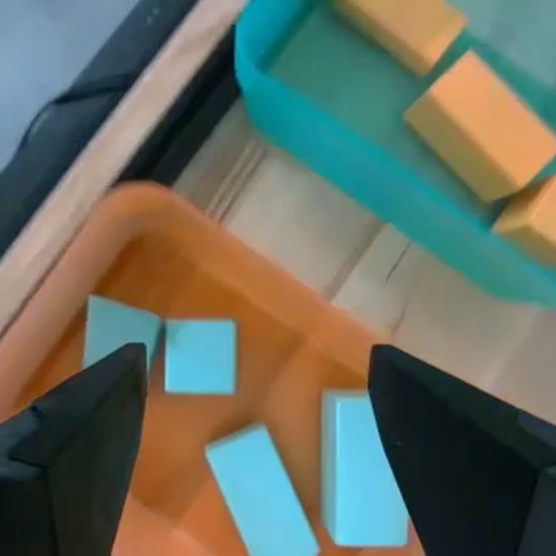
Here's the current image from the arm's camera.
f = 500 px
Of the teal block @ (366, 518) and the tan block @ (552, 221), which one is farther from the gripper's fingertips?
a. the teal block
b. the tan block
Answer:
b
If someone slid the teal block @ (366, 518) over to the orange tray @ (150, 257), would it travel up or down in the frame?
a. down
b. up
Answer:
b
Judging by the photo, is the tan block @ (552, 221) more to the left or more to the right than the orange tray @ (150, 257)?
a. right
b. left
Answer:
a
